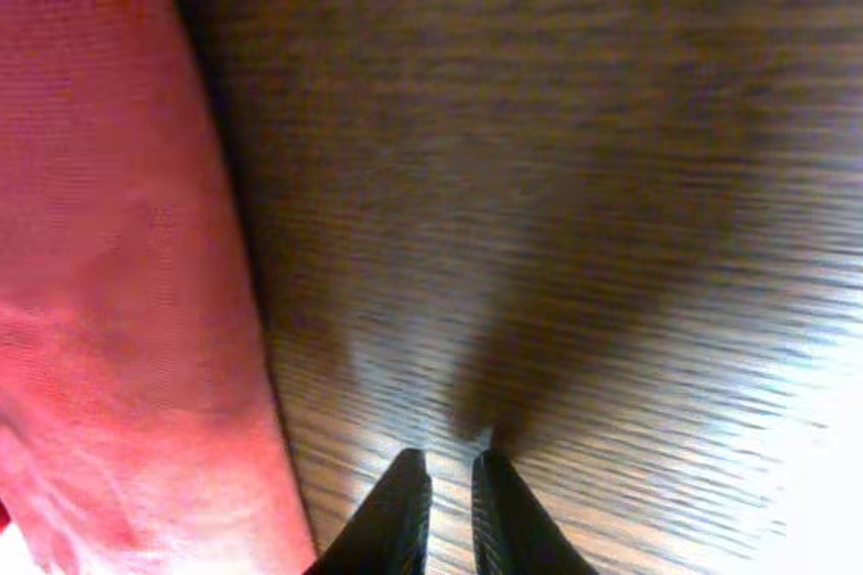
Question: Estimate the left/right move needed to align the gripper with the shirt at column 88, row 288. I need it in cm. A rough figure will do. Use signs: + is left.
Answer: 6

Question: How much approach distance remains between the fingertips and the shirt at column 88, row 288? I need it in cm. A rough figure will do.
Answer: 1

